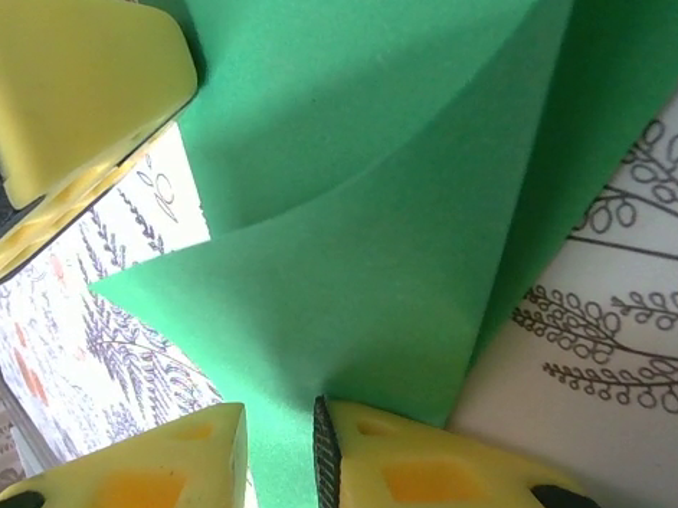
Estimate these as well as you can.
left or right the green paper located at (374,17): Right.
depth reading for the green paper located at (374,17): 0.068 m.
Aim at the green paper located at (374,17) image vertical direction: Up.
